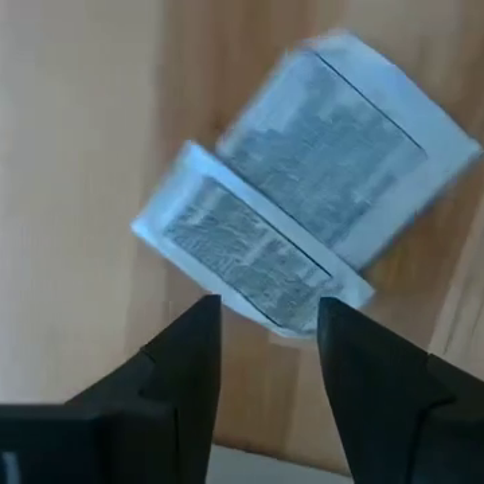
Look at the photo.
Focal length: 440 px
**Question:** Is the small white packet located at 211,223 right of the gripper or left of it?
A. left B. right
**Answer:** A.

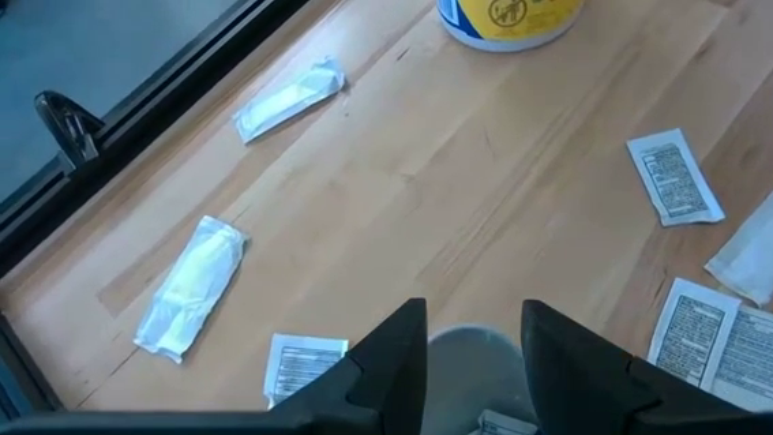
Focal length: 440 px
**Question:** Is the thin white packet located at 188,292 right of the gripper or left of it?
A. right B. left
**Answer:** B.

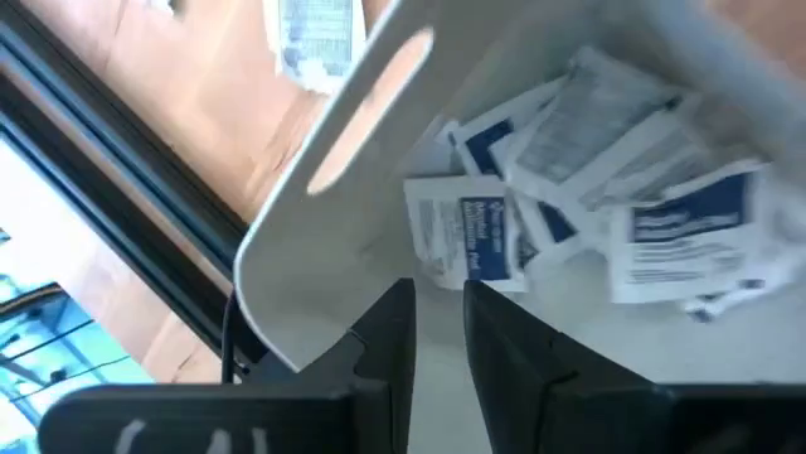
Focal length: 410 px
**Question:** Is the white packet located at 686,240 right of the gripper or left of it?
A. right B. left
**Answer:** A.

